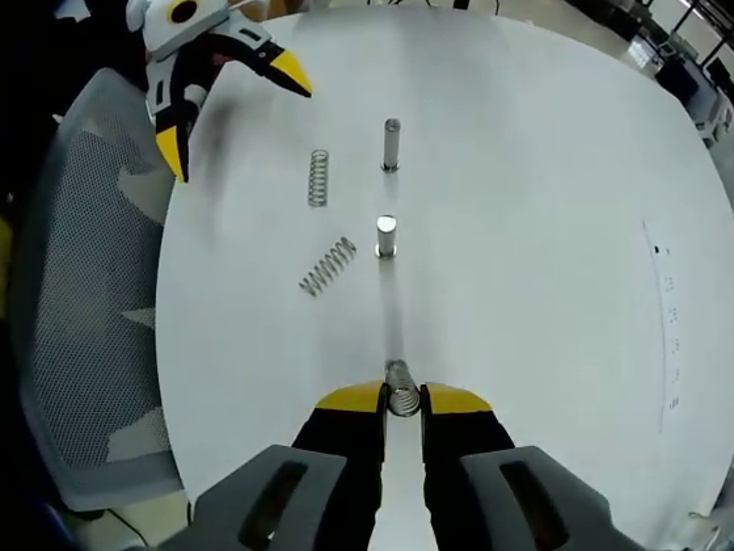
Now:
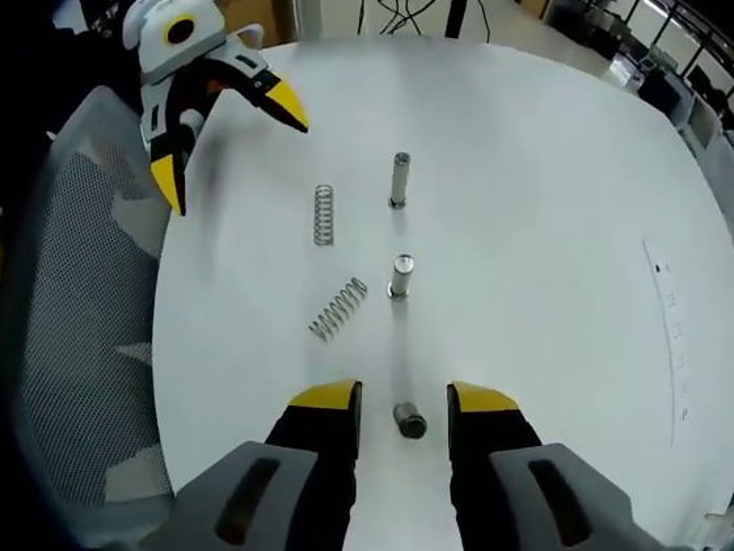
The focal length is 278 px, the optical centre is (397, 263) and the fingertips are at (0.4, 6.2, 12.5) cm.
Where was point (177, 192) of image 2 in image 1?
[181, 161]
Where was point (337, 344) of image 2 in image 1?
[326, 300]
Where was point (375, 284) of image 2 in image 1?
[364, 243]
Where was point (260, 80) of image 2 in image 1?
[264, 51]
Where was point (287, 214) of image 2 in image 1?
[285, 179]
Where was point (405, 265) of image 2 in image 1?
[388, 224]
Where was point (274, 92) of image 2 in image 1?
[278, 61]
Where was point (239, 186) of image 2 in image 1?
[241, 154]
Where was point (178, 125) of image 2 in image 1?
[182, 99]
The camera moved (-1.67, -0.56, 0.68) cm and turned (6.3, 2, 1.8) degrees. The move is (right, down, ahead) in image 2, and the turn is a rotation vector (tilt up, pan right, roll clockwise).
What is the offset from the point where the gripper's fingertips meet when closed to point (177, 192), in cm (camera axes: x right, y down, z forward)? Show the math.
Match in image 1: (181, 161)
Lens distortion: too large to triangulate
Depth by eye ~ 14.9 cm
Right of the camera ~ -15.9 cm
Down from the camera ~ -5.1 cm
From the fingertips = (right, down, depth) - fingertips = (-15.9, -5.1, 14.9) - (0.4, 6.2, 12.5) = (-16.3, -11.3, 2.4) cm
Between the fingers? no
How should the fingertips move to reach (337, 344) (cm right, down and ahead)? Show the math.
Match in image 1: (326, 300)
Lens distortion: small
Without the rotation = (326, 300) rotated by (-6.3, -2, -1.8) degrees = (316, 335)
Shift in x = 316 - 337 = -21 px
Pixels from centre = 316 - 397 = -81 px
Depth = (focal length * move right - pixels from centre * move ahead) / shift = (278 * (-1.67) - (-81) * 0.68) / (-21) = (-464.26 - (-55.08)) / (-21) = -409.18 / (-21) = 19.5 cm
Right of the camera ~ -4.4 cm
Down from the camera ~ 5.9 cm
From the fingertips = (right, down, depth) - fingertips = (-4.4, 5.9, 19.5) - (0.4, 6.2, 12.5) = (-4.8, -0.3, 7.0) cm
Between the fingers? no
